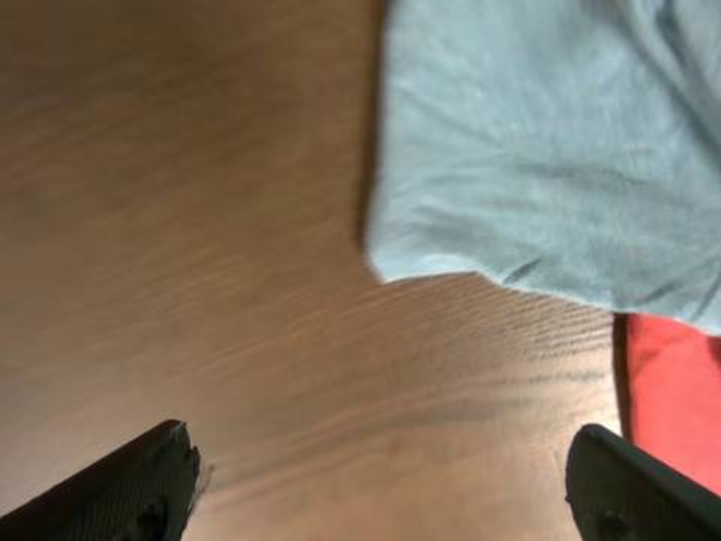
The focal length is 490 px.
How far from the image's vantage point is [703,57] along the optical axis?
0.17 meters

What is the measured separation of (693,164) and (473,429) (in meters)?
0.14

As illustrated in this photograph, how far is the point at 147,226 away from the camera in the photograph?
202 mm

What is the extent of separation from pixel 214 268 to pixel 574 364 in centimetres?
16.0

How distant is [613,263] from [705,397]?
71 millimetres

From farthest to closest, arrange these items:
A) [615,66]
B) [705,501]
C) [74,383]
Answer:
[74,383]
[615,66]
[705,501]

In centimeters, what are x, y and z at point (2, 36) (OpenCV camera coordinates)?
(-13.5, -8.8, 18.7)

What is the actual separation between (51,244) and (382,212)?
0.14m

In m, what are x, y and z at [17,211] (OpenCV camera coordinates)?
(-0.140, -0.024, 0.203)

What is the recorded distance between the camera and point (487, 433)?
0.22m

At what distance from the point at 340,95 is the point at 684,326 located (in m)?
0.17

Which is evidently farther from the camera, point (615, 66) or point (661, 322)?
point (661, 322)

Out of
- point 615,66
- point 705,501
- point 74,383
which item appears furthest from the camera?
point 74,383

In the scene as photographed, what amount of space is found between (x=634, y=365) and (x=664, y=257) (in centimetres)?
4.7

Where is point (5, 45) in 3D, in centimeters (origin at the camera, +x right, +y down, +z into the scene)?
(-13.4, -8.5, 18.8)

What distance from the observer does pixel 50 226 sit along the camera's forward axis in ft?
0.67

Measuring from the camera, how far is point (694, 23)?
0.537 feet

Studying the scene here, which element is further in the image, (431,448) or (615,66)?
(431,448)

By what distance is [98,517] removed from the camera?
66 millimetres

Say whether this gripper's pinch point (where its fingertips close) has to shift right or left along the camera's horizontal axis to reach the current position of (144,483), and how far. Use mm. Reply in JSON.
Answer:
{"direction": "left", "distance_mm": 38}

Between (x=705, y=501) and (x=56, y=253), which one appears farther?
(x=56, y=253)

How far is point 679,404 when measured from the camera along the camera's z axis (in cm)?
20.0

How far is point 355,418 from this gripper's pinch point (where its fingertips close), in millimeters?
128

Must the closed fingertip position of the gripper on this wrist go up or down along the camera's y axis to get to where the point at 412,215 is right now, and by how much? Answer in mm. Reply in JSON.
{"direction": "up", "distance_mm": 57}

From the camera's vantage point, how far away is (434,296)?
204mm

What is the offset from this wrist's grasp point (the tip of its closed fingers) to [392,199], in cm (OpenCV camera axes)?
(0.9, -6.3, 10.0)

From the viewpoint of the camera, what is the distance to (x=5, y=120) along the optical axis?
19.5 centimetres
